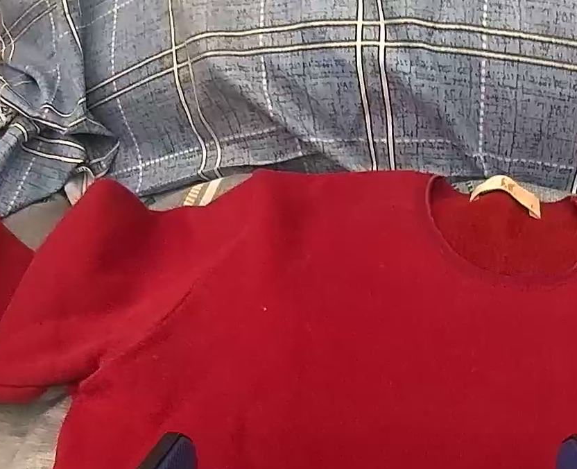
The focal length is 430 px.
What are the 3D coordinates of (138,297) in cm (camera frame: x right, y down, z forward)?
(-7.9, 2.9, 21.0)

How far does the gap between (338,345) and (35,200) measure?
317 millimetres

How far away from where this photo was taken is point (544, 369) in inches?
5.26

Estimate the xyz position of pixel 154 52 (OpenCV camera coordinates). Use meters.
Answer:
(-0.113, -0.150, 0.316)

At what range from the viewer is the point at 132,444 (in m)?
0.146

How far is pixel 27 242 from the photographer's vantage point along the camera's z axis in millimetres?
319

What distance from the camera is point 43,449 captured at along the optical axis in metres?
0.165

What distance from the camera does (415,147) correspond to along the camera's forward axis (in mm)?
277

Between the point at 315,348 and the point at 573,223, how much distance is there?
16.8cm

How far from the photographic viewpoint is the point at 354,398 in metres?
0.144

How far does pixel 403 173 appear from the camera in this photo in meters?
0.266

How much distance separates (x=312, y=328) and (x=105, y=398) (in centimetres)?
9.6

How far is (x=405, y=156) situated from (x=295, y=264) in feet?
0.421

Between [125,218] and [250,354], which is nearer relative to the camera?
[250,354]

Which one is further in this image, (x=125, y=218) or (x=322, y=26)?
(x=322, y=26)

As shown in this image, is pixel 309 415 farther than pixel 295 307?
No

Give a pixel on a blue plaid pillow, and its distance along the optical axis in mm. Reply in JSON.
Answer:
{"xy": [471, 16], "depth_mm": 221}

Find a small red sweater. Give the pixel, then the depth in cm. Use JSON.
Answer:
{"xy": [403, 377], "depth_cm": 14.7}

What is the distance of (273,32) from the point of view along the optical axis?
0.902ft
